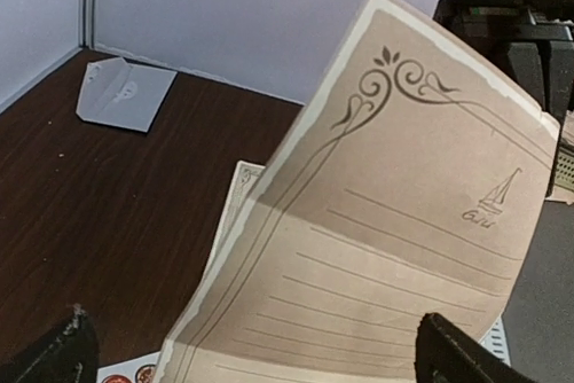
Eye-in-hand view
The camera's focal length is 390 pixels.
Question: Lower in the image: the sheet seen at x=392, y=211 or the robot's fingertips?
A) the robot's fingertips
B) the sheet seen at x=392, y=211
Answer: A

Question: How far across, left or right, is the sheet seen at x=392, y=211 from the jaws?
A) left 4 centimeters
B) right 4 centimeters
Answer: B

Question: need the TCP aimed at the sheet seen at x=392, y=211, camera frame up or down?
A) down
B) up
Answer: B

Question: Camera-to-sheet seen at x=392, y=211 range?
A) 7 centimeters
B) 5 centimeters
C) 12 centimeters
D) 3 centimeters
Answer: C

